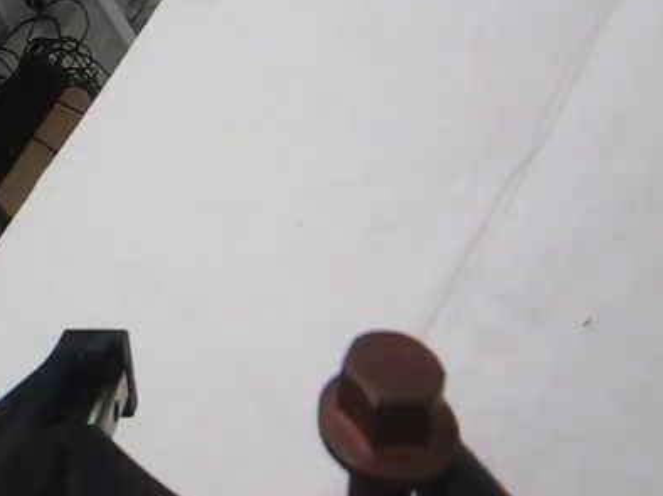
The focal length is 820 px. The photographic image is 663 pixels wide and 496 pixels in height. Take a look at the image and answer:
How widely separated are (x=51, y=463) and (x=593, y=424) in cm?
25.6

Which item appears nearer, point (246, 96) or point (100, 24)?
point (246, 96)

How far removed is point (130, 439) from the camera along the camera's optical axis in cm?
41.8

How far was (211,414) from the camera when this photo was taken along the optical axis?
1.330ft

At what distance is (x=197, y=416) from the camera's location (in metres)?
0.409

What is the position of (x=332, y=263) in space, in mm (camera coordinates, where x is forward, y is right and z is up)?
(419, 0, -8)

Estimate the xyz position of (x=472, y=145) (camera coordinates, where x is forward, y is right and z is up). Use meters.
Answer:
(0.418, 0.069, 0.050)

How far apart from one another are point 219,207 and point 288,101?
78mm

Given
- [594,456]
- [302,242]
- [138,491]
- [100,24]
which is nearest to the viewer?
[138,491]

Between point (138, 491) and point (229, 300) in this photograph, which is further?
point (229, 300)

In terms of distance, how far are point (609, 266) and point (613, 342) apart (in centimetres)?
3.4

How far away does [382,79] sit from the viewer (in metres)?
0.471

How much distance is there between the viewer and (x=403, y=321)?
383mm

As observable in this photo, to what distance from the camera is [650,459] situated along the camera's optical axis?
12.03 inches

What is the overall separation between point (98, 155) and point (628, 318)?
366mm

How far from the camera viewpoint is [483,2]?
1.531ft

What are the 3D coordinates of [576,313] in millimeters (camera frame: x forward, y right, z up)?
(348, 98, -26)

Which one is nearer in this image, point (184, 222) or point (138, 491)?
point (138, 491)

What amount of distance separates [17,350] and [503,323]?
298 mm

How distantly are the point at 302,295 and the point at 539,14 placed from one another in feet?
0.624

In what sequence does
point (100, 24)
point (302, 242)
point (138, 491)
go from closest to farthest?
1. point (138, 491)
2. point (302, 242)
3. point (100, 24)

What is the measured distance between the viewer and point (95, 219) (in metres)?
0.527

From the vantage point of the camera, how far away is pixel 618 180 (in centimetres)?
37.0
